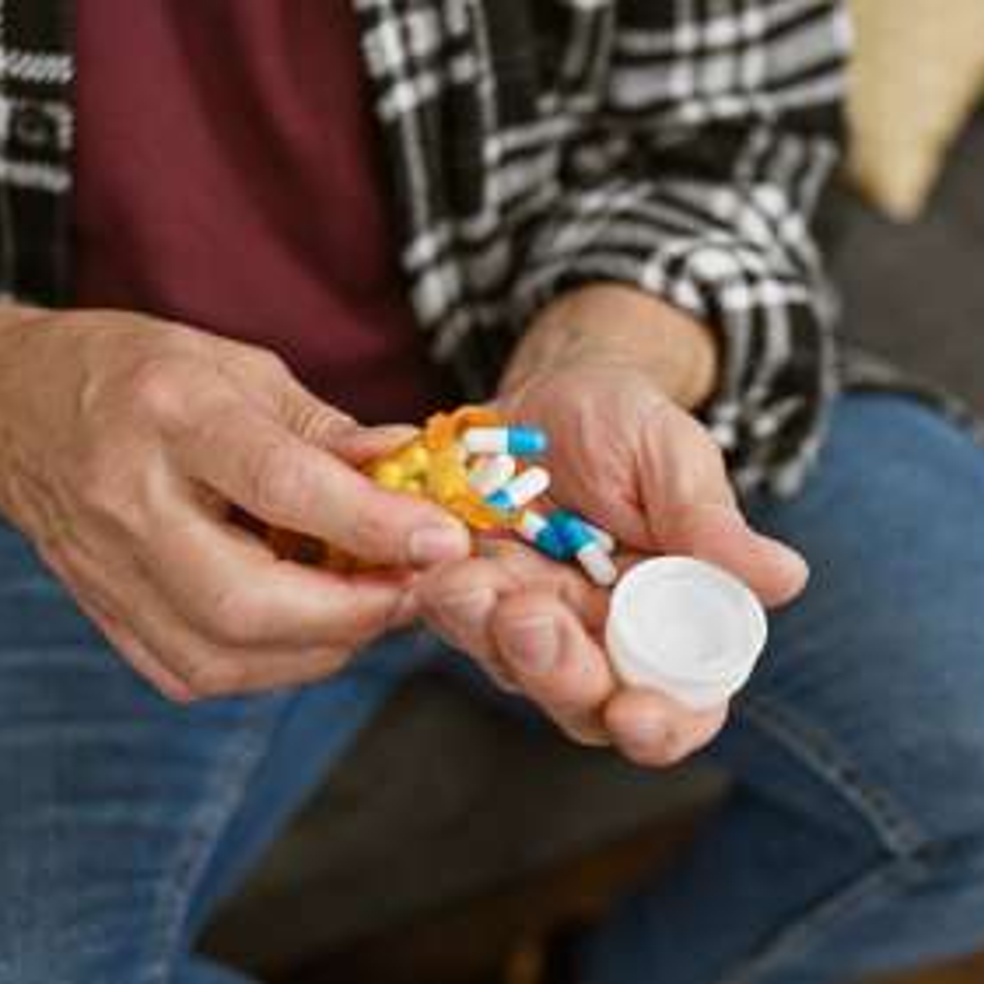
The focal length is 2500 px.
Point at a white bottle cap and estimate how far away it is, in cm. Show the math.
Position in the image: (684, 632)
Opposite edges: (614, 600), (758, 660)
Span in pixels = √((758 − 614)² + (660 − 600)²) = 156 px
Physical span ≈ 3.7 cm
Distance from the camera = focal length × physical span ÷ span in pixels = 2500 × 3.7 ÷ 156 = 59.3 cm
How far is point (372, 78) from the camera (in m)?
0.717
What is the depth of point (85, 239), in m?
0.721
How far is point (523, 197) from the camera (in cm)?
78.5
